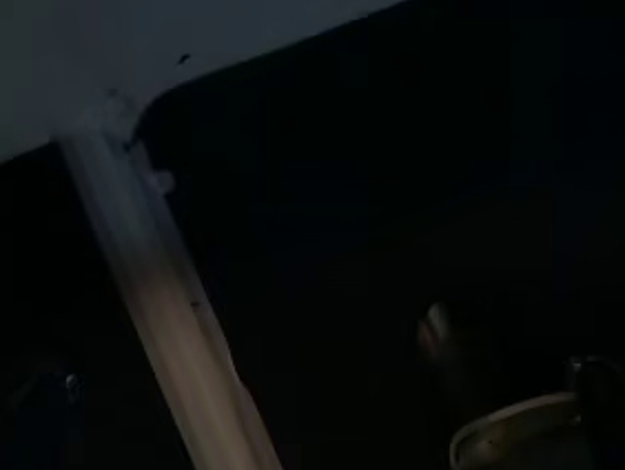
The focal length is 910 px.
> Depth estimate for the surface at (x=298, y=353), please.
The camera is 67.4 centimeters from the surface at (x=298, y=353).
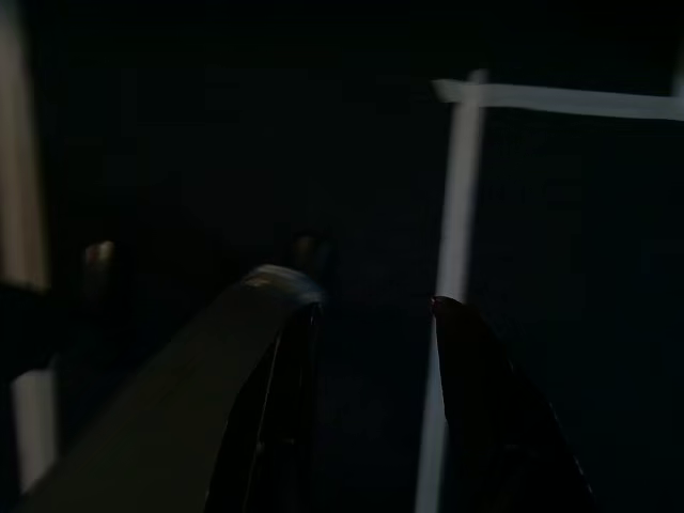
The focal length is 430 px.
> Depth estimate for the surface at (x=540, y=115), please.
The camera is 64.2 centimeters from the surface at (x=540, y=115).
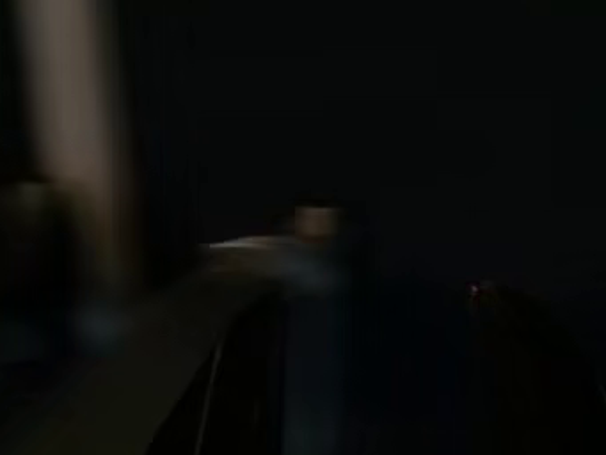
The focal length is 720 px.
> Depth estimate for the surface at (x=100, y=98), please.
The camera is 65.1 centimeters from the surface at (x=100, y=98).
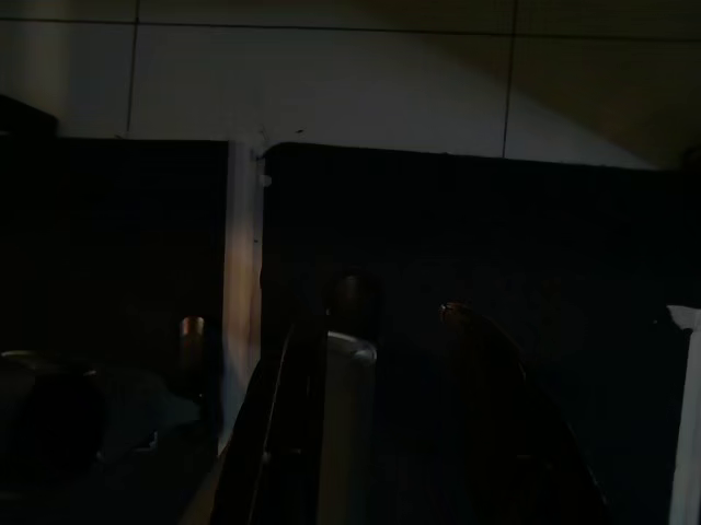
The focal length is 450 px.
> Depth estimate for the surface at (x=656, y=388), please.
The camera is 63.0 centimeters from the surface at (x=656, y=388).
